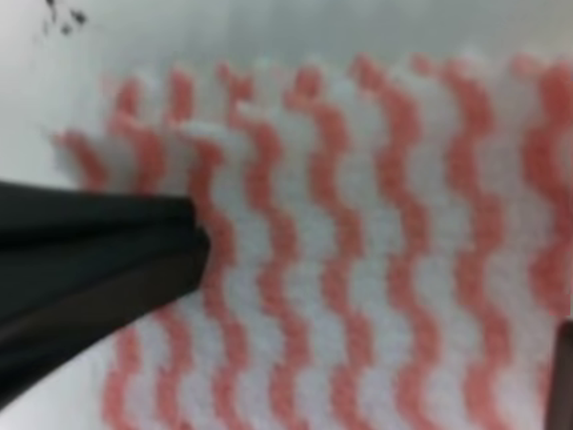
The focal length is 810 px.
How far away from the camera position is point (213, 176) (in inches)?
6.33

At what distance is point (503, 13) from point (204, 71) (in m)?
0.063

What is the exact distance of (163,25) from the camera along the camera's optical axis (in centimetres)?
18.3

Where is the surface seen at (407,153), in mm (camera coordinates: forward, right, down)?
(147, 22, -11)

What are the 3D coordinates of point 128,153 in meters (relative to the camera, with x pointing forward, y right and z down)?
(0.168, -0.033, -0.013)

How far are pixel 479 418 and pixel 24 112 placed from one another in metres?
0.127

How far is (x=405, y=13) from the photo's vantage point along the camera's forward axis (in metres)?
0.163

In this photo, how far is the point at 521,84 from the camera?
0.463 feet

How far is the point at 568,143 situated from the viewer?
13.9 centimetres

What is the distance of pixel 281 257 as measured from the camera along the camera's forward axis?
0.158m

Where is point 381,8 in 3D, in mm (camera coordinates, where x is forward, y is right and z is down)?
(165, 19, -42)

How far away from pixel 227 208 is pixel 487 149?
5.1 centimetres

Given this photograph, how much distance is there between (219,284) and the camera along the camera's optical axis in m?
0.163

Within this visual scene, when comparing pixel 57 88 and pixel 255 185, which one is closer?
pixel 255 185

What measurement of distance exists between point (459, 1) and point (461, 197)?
4.2 cm

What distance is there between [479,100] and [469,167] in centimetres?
1.2

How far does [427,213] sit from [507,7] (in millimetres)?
44

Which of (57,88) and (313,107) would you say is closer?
(313,107)

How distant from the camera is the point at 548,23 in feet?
0.505

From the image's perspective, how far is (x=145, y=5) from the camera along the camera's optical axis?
0.184m

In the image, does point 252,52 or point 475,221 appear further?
point 252,52
